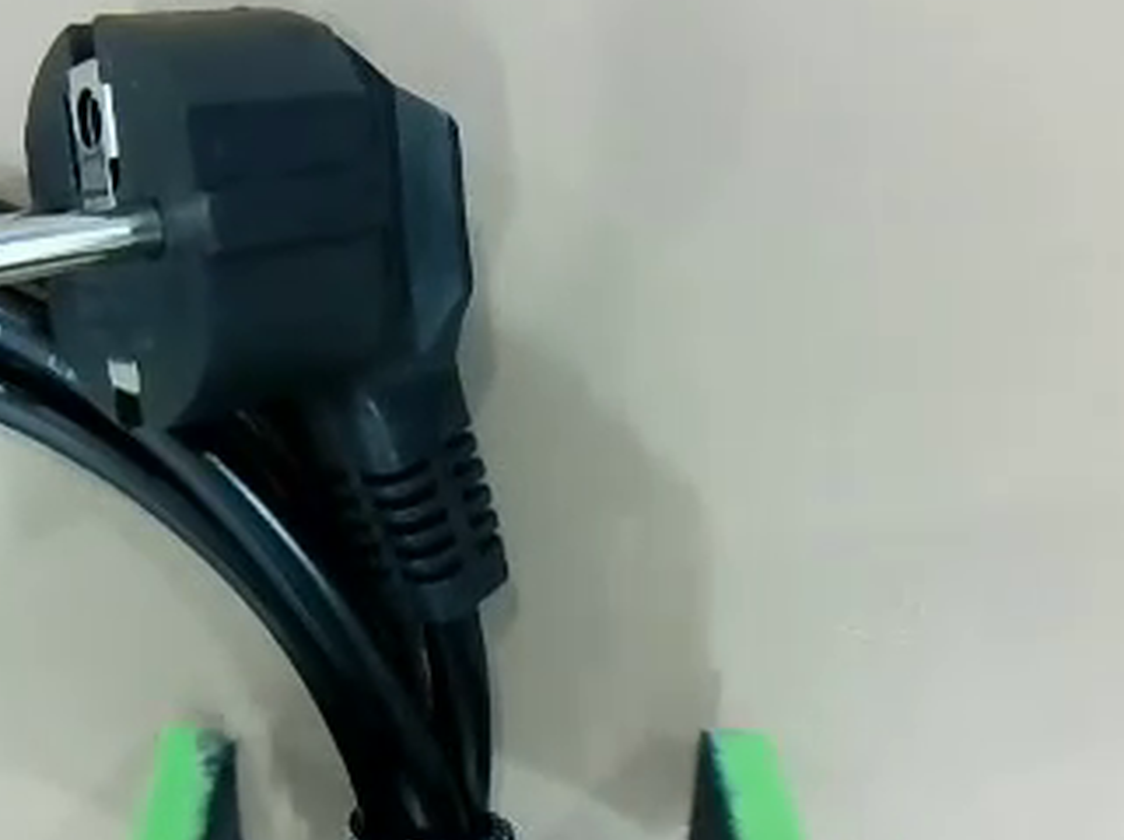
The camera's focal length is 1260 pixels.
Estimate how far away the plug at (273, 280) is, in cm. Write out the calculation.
Real size ≈ 3.5 cm
Edges: (182, 425), (396, 88)
Size in pixels = sqrt((396 - 182)^2 + (425 - 88)^2) = 399 px
Distance = focal length * real size / size in pixels = 1260 * 3.5 / 399 = 11.1 cm
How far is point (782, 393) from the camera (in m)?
0.143
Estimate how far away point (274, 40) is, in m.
0.104
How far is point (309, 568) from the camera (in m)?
0.134
